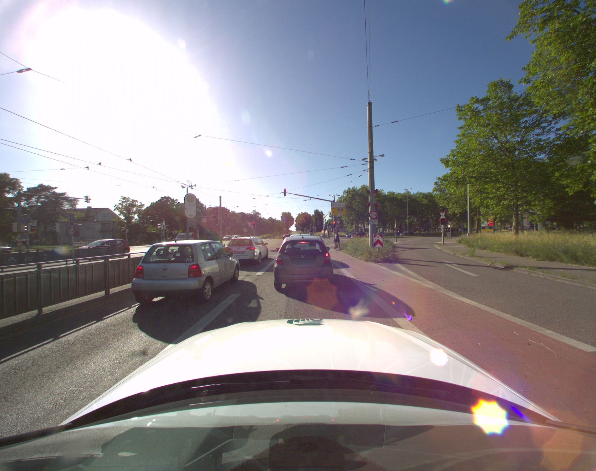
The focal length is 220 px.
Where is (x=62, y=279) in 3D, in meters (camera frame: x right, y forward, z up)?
(-4.97, 4.62, -0.92)

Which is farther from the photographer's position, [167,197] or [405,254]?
[167,197]

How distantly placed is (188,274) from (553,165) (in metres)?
29.5

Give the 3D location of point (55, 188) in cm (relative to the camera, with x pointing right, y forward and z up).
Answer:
(-7401, 6682, 1349)

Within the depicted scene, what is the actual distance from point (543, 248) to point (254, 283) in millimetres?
14025

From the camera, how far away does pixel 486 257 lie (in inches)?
467

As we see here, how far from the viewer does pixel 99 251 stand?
1590 centimetres

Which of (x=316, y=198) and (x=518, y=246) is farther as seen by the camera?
(x=316, y=198)

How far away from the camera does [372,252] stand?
1303 cm

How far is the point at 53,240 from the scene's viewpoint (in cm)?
6057

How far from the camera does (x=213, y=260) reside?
18.6 ft

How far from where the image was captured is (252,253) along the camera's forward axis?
1119cm

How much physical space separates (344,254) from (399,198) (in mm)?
71241

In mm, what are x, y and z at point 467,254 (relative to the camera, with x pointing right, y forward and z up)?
(10747, 14522, -1315)

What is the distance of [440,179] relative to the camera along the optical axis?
2152 centimetres

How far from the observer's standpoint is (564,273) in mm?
7225

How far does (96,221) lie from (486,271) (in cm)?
10304

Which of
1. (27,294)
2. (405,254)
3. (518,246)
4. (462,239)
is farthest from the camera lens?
(462,239)

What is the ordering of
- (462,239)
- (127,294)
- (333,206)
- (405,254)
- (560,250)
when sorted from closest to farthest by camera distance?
(127,294)
(560,250)
(405,254)
(462,239)
(333,206)

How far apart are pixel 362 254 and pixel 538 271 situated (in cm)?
773

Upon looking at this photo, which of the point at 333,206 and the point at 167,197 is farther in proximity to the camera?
the point at 167,197

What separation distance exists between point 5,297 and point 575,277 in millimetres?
13959

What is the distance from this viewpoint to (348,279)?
762 centimetres
